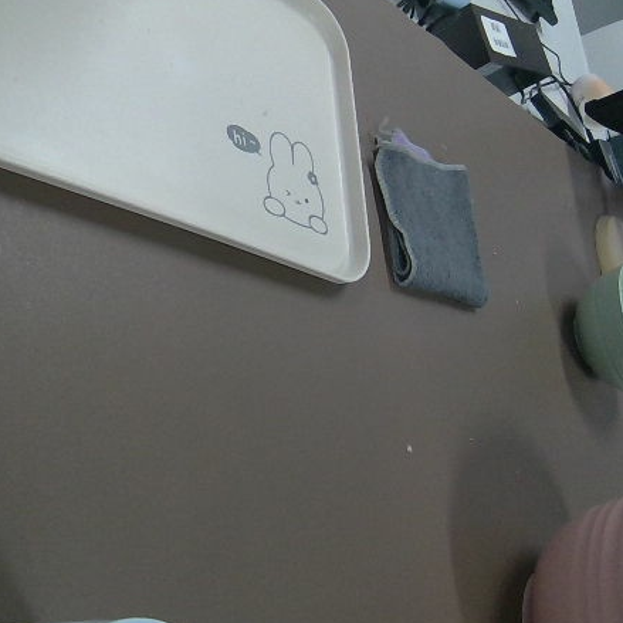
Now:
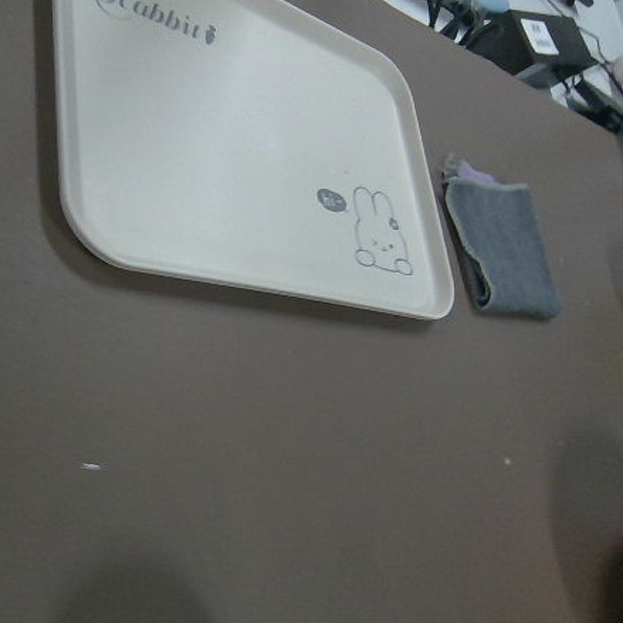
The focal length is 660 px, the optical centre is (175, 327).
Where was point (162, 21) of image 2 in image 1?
out of view
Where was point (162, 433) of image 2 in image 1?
out of view
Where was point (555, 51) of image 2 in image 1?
[513, 54]
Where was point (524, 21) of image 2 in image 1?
[484, 19]
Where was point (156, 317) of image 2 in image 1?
[4, 221]
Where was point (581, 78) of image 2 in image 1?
[538, 91]
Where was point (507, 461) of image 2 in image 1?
[409, 449]
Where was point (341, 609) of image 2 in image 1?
[192, 583]
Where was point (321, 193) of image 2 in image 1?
[232, 129]
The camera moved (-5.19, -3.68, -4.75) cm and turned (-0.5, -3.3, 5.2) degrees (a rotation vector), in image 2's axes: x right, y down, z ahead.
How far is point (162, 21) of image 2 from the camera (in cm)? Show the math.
In image 1: out of view, so can't triangulate
Estimated depth ≈ 40.2 cm
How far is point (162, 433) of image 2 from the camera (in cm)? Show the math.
In image 1: out of view, so can't triangulate
Estimated depth ≈ 31.9 cm
